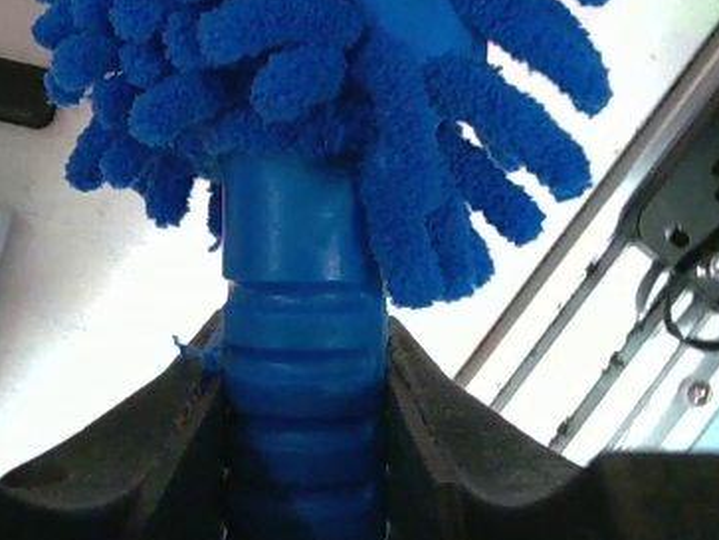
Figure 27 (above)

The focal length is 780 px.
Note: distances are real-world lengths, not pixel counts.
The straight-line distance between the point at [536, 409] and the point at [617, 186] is 9.2 centimeters.
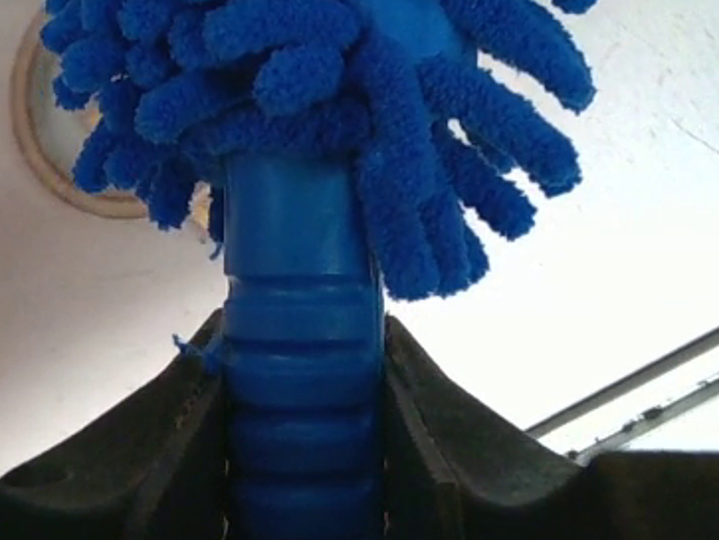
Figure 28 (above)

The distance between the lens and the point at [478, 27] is 11.0 centimeters.
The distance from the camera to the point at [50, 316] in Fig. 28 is 29.4 centimeters.
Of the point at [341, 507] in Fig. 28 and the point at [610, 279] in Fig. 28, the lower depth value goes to the point at [341, 507] in Fig. 28.
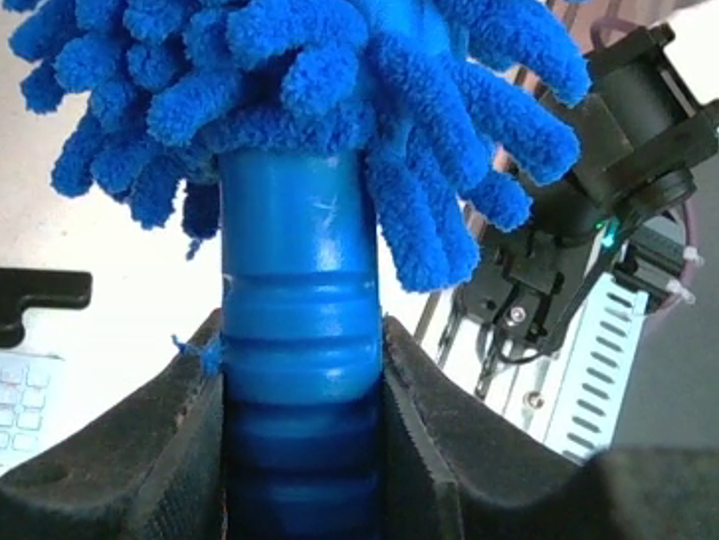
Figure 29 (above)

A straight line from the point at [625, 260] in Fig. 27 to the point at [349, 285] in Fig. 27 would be 21.9 centimeters long.
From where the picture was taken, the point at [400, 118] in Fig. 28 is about 10.5 centimeters away.
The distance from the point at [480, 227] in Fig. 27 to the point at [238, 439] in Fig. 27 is 19.5 centimeters.
